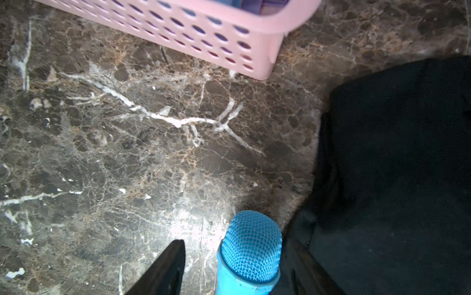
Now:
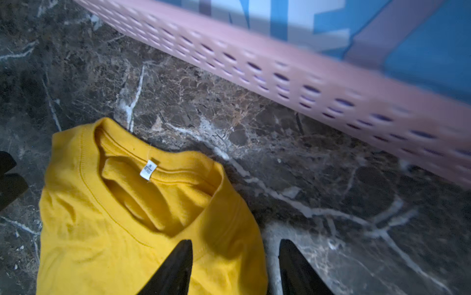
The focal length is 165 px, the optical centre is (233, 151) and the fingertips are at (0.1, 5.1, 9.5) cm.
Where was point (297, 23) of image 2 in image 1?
out of view
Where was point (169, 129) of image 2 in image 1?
[63, 77]
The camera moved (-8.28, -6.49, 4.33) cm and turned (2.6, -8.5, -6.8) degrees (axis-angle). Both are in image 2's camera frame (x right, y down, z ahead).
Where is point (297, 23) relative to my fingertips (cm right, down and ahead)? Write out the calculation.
Same point in image 1: out of view, so can't triangulate
Estimated depth ≈ 7.8 cm
Right of the camera ≈ 3.1 cm
Down from the camera ≈ -5.6 cm
From the fingertips = (right, down, depth) − fingertips = (3.1, -5.6, 7.8) − (0.1, 5.1, 9.5) = (3.0, -10.7, -1.7) cm
Between the fingers? no
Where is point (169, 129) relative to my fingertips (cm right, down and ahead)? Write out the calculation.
Same point in image 1: (63, 77)
Lens distortion: small
With the camera's turn undone = (63, 77) rotated by (-2.6, 8.5, 6.8) degrees = (117, 79)
Shift in x = 117 − 169 = -52 px
Pixels from centre = 117 − 233 = -116 px
Depth = (focal length × move right − pixels from centre × move ahead) / shift = (165 × (-8.28) − (-116) × 4.33) / (-52) = (-1366.2 − (-502.28)) / (-52) = -863.92 / (-52) = 16.6 cm
Right of the camera ≈ -6.4 cm
Down from the camera ≈ -2.0 cm
From the fingertips = (right, down, depth) − fingertips = (-6.4, -2.0, 16.6) − (0.1, 5.1, 9.5) = (-6.5, -7.1, 7.1) cm
Between the fingers? no
